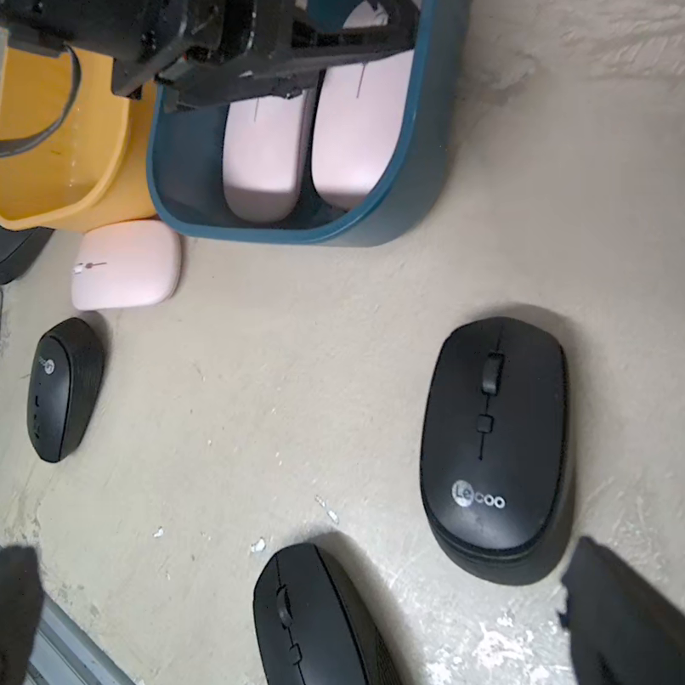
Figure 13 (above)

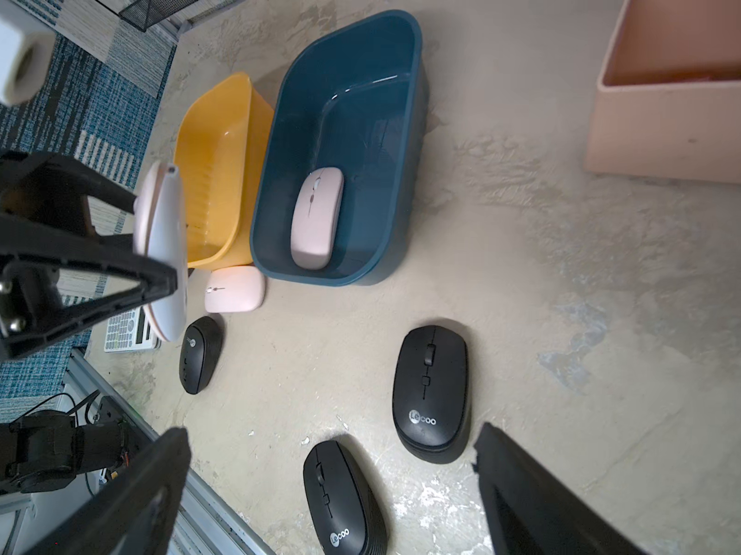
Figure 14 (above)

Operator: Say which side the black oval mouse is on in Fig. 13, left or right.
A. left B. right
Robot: A
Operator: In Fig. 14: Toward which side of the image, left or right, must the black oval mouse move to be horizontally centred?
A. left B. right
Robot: B
